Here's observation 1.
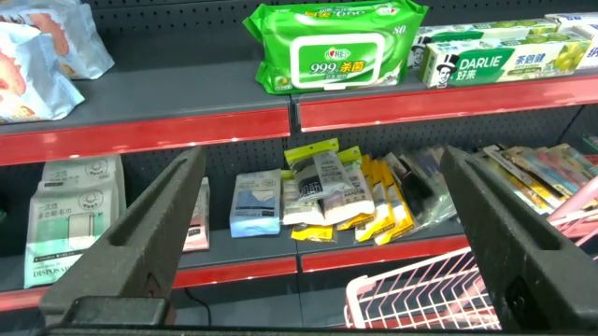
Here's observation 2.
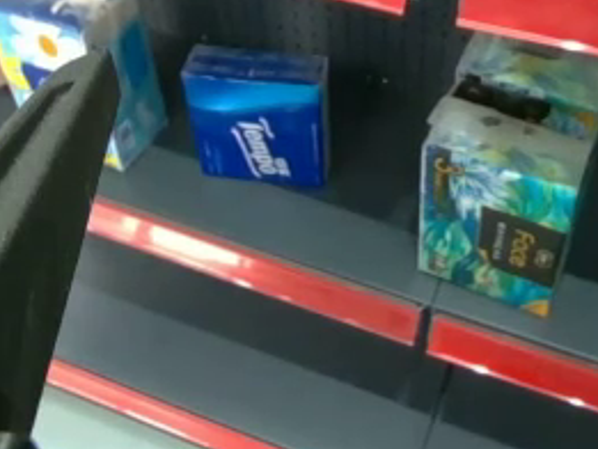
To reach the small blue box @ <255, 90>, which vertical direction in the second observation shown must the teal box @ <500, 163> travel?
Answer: up
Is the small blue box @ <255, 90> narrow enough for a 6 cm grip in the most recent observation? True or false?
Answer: false
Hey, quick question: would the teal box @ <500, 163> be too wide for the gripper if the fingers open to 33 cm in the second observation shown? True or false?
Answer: false
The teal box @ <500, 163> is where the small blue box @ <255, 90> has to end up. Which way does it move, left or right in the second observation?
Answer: right
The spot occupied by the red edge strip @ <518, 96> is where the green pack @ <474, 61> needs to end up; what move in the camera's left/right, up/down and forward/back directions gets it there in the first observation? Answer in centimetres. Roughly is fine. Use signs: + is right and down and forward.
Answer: 8, 4, 3
